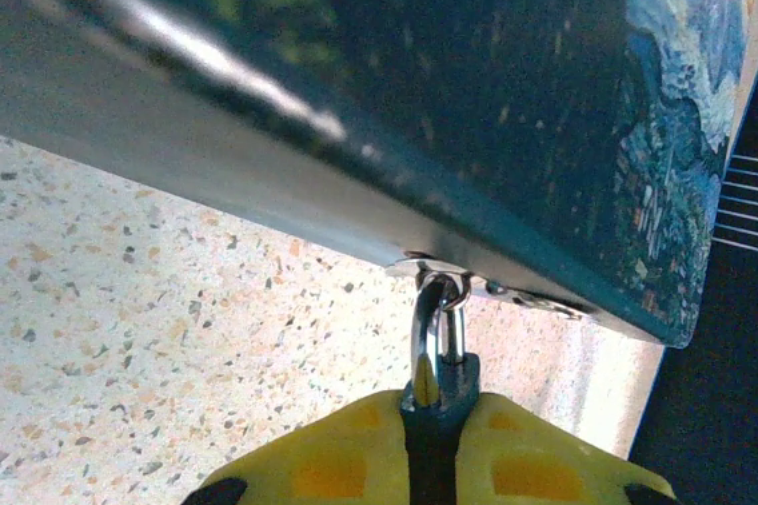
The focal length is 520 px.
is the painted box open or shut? the painted box looks shut.
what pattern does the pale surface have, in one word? speckled
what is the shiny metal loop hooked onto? it's hooked through the metal ring on the side of the painted box.
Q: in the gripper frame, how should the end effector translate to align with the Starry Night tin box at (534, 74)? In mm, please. right by 10, then up by 63
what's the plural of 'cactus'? cacti or cactuses
